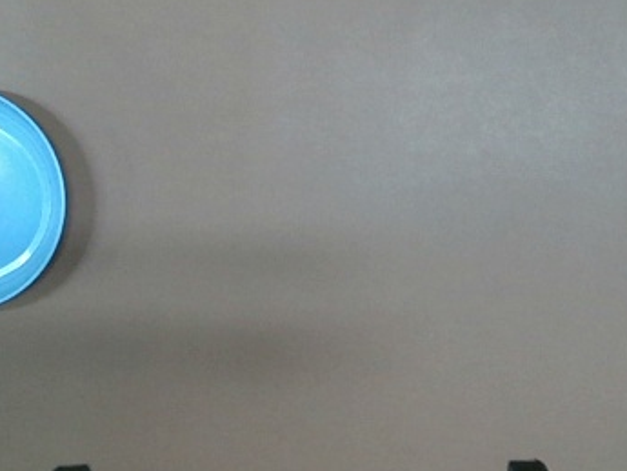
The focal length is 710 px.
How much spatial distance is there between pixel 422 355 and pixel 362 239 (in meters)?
0.118

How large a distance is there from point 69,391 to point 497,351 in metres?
0.392

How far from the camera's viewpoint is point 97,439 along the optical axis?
66.4cm

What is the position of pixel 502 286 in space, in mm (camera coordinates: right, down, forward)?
(168, 45, 619)

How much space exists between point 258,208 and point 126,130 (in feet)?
0.450

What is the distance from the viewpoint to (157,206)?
0.637 m

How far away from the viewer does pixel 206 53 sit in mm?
620

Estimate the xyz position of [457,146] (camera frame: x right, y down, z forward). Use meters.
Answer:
(0.126, -0.078, 0.609)

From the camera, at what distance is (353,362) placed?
637 millimetres

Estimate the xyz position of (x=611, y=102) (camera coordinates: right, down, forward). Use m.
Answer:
(0.259, -0.115, 0.594)

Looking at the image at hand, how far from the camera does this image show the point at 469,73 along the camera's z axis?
0.602m

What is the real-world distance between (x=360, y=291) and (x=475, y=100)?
0.196m

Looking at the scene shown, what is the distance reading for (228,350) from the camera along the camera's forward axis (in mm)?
645

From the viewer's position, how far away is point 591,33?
590 mm

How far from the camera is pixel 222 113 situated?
624 mm

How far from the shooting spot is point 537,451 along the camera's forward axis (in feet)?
2.069

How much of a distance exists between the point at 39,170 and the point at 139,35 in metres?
0.148

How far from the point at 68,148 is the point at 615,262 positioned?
1.631ft
